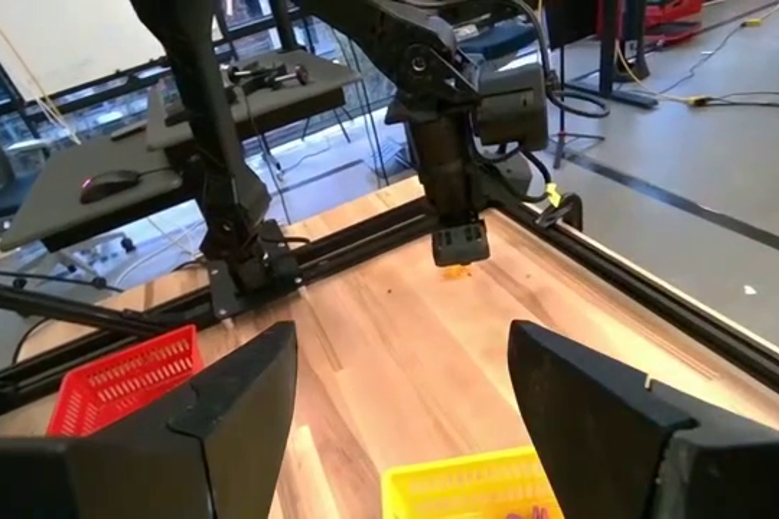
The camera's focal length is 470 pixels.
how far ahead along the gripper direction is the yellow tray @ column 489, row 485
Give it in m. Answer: 0.17
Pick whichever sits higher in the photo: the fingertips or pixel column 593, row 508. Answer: the fingertips
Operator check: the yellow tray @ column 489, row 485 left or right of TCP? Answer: right
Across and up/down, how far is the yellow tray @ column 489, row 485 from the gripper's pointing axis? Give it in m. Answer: 0.08 to the right; 0.22 down
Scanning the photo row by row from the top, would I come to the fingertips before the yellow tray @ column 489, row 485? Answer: yes
